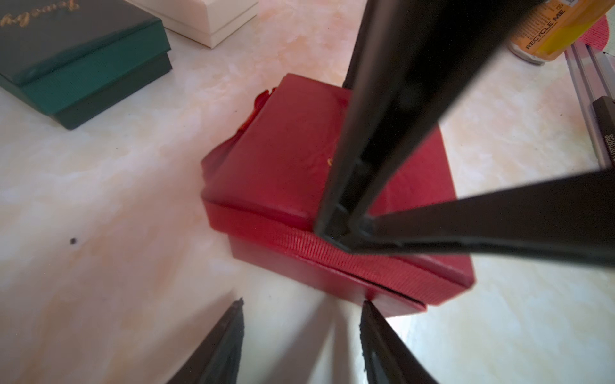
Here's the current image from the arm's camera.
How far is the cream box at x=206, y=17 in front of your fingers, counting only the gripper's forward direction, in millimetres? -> roughly 146 millimetres
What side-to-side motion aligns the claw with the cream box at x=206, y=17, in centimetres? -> 7.6 centimetres to the left
